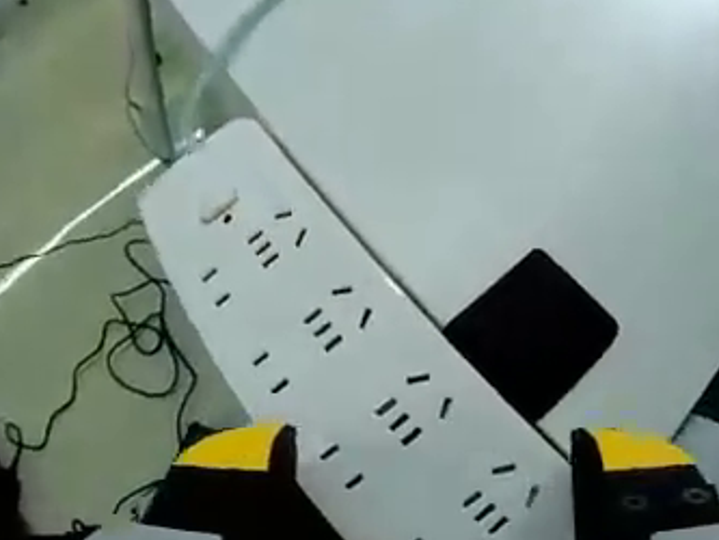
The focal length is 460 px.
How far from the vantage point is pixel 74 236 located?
1.14 metres

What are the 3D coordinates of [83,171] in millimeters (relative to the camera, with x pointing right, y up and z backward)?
(-917, 286, -1260)

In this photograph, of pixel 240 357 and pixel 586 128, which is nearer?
pixel 240 357

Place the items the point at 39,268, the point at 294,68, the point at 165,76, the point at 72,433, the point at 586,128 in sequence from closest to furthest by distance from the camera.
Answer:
the point at 586,128 < the point at 294,68 < the point at 72,433 < the point at 39,268 < the point at 165,76

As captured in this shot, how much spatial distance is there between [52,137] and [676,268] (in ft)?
6.05

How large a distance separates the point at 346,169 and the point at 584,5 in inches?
8.42

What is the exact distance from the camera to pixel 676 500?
0.07 meters

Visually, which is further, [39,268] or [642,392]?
[39,268]

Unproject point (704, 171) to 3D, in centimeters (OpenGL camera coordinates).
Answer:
(18.0, 4.8, -18.3)

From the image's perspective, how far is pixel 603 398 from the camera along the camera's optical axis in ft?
0.49

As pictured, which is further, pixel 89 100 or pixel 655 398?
pixel 89 100

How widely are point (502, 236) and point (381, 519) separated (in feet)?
0.40

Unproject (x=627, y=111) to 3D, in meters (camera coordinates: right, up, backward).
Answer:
(0.144, 0.084, -0.203)

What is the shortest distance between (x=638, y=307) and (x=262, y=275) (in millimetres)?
152

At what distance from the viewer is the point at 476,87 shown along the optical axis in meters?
0.22

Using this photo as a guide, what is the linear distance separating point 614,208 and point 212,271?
6.97 inches

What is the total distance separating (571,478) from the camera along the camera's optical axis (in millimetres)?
127

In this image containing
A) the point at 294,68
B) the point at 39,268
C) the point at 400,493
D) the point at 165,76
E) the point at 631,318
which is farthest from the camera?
the point at 165,76

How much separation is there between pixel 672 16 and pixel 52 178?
65.44 inches

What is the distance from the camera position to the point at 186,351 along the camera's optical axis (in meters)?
0.97

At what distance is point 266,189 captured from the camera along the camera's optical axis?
189 mm

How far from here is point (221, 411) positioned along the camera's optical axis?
2.970ft

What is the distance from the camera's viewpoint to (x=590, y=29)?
23.4 cm
